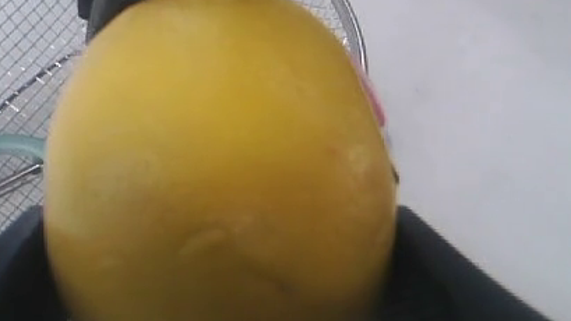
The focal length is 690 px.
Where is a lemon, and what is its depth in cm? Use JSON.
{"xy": [221, 198], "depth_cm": 8.9}
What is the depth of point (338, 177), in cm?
9.3
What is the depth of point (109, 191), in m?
0.092
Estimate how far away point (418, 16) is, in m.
0.408
